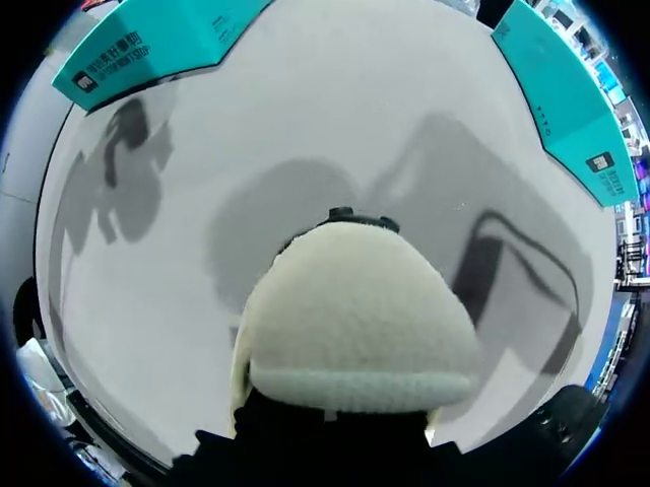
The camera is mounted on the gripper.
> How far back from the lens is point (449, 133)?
6.1 inches
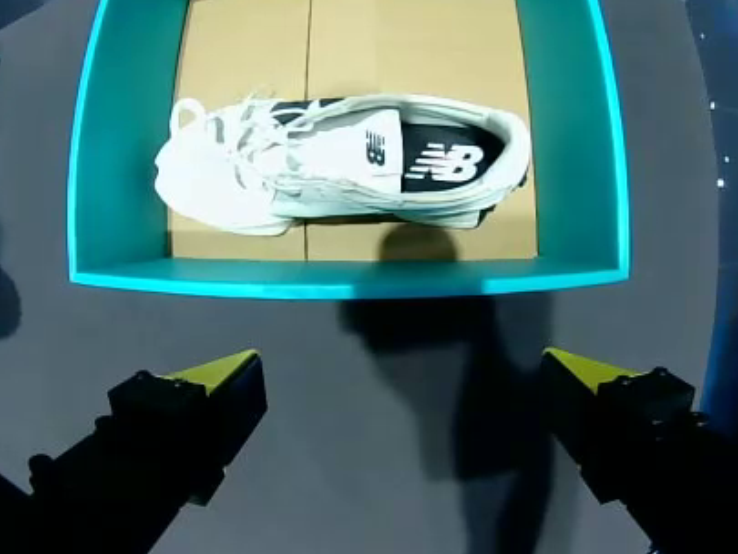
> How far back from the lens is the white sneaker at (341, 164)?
9.2 inches
